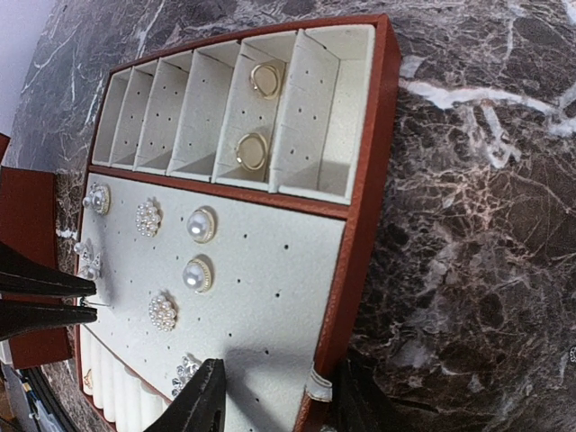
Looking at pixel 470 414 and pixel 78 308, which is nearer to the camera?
pixel 470 414

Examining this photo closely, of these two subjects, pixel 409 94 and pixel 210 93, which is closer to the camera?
pixel 409 94

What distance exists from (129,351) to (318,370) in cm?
9.6

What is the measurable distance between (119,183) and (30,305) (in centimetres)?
6.9

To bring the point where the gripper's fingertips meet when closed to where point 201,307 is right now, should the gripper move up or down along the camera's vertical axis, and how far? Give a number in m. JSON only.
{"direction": "up", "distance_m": 0.021}

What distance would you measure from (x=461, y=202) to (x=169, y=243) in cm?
10.0

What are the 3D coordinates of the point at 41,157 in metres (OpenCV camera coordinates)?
(-0.265, -0.065, 0.269)

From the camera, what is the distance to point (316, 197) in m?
0.082

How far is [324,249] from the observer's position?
0.079 m

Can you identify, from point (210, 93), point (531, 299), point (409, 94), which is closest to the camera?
point (531, 299)

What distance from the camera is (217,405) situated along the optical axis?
0.084 m

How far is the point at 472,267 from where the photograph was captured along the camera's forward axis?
0.079 m

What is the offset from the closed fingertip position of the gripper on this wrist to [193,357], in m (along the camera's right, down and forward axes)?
(-0.032, 0.000, 0.009)

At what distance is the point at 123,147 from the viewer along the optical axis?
5.46 inches

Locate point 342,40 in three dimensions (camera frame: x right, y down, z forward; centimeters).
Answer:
(2.0, -5.6, 8.6)

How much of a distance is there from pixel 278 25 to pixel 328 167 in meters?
0.052

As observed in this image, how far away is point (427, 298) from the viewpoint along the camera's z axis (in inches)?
3.38

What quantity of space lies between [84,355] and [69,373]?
11.2 cm

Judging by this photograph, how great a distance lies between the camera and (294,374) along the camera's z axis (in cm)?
8.1

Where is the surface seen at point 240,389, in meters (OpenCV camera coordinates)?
(-0.013, 0.057, 0.091)

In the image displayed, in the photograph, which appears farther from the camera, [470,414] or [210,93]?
[210,93]

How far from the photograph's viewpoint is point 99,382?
0.474 feet

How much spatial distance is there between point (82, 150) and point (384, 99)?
0.225 meters

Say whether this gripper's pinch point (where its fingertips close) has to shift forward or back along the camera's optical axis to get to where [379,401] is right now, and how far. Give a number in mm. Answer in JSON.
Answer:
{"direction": "back", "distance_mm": 28}

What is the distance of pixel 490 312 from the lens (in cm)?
7.5

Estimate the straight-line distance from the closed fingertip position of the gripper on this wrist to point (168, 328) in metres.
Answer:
0.045

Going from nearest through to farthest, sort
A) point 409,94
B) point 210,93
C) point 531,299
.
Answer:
point 531,299
point 409,94
point 210,93
